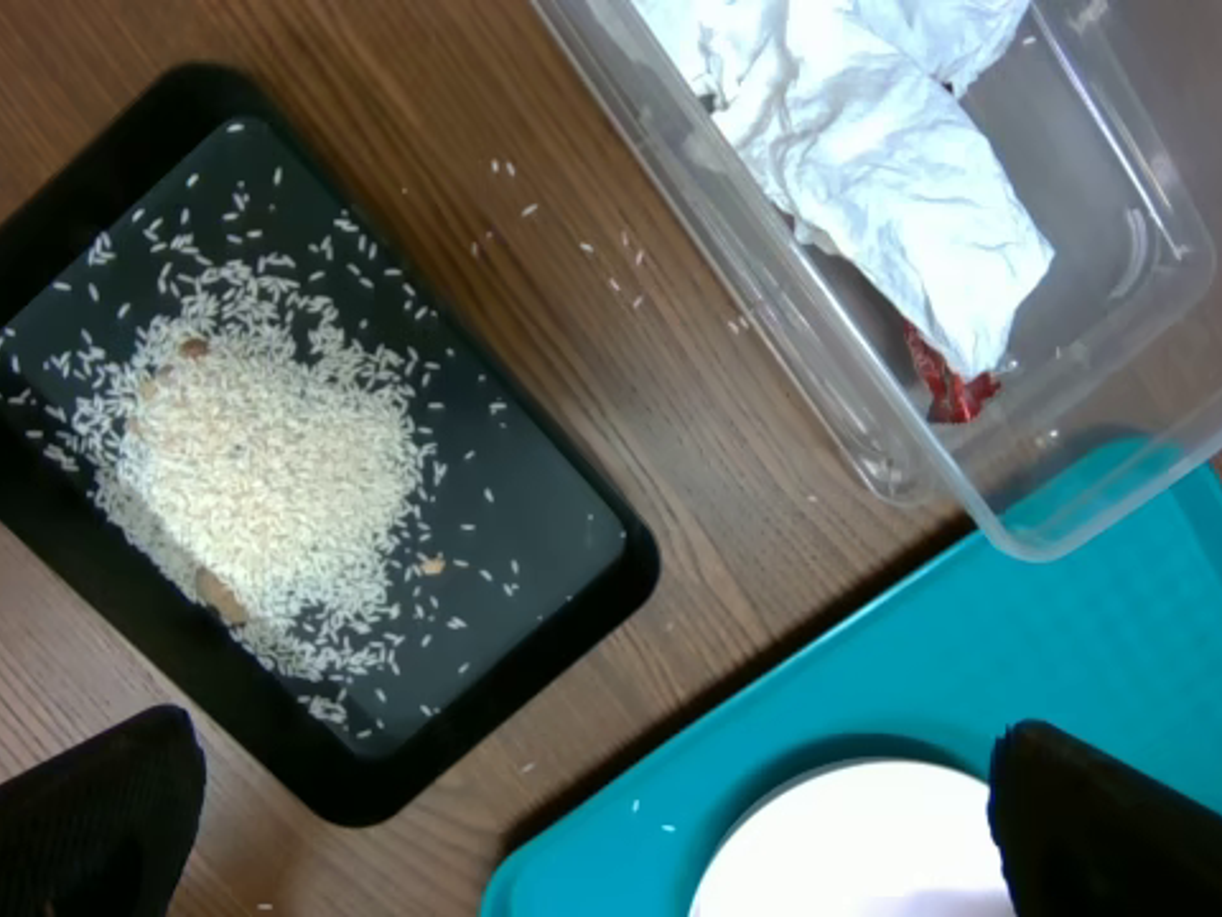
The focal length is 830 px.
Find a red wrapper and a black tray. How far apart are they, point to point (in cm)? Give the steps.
Red wrapper: at (963, 396), depth ≈ 33.0 cm
Black tray: at (556, 520), depth ≈ 37.2 cm
Gap in the image plane ≈ 17.4 cm
Depth gap = 37.2 - 33.0 = 4.2 cm
Total distance = √(gap in the image plane² + depth gap²) = √(17.4² + 4.2²) = 17.9 cm
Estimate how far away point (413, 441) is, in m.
0.36
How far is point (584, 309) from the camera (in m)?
0.36
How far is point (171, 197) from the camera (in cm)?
33.6
